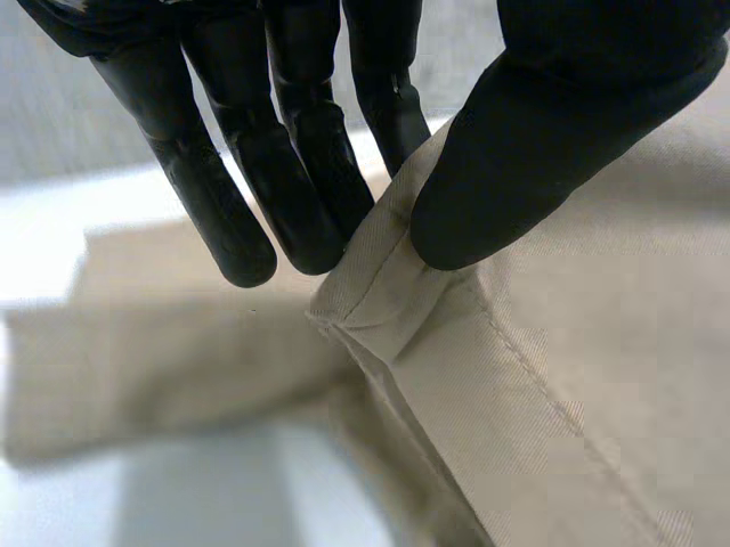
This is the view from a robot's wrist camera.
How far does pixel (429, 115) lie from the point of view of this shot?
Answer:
0.771 m
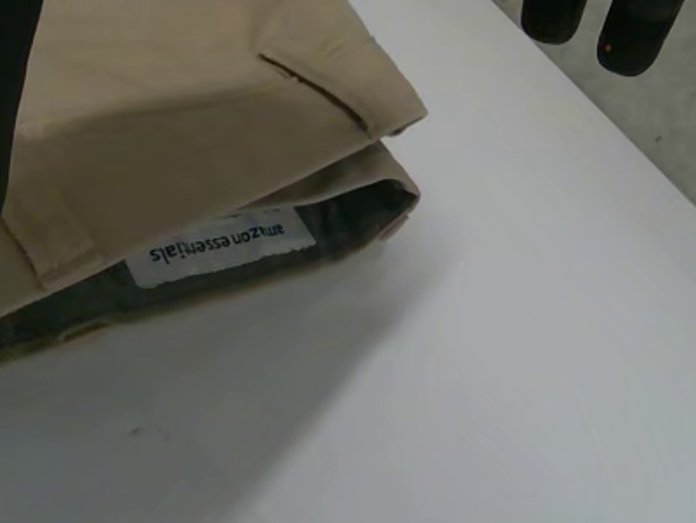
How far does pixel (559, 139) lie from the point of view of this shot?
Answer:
0.547 m
